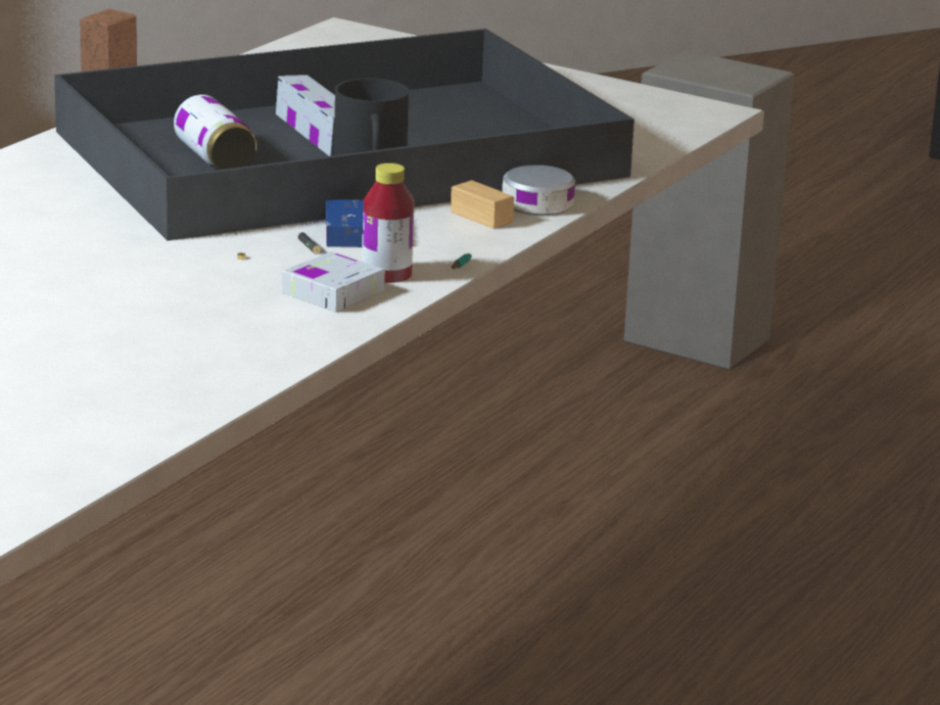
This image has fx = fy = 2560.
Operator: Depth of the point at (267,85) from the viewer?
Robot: 3.31 m
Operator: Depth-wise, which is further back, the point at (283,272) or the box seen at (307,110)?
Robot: the box seen at (307,110)
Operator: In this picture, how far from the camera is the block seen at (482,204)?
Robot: 2.95 m
